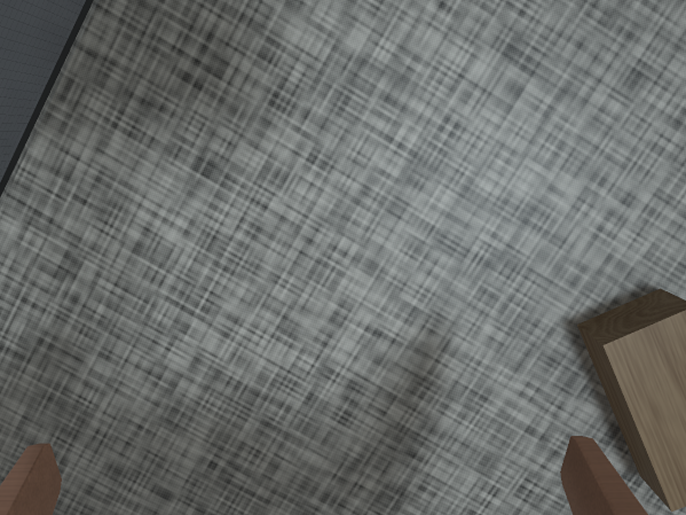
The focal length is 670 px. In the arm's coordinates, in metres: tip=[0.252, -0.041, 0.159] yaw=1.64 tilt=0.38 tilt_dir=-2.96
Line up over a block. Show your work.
Block: at (646, 384)
Going straight down, the gripper lands at: (320, 350)
Offset right in the image ≈ 0.081 m
Offset up in the image ≈ -0.003 m
Image right, in the arm's axes = (cos(yaw), sin(yaw)) = (cos(1.64), sin(1.64)) = (-0.069, 0.998)
Image up, in the arm's axes = (-sin(yaw), cos(yaw)) = (-0.998, -0.069)
Move = offset right × image right + offset up × image up = 0.081 × (-0.069, 0.998) + (-0.003) × (-0.998, -0.069) = (-0.003, 0.081) m
Goal = tip + move = (0.252, -0.041) + (-0.003, 0.081) = (0.249, 0.040) m
Length of the move = √((-0.003)² + 0.081²) = 0.081 m
Lined up already (within 0.02 m)? 0.081 ≥ 0.02, so no
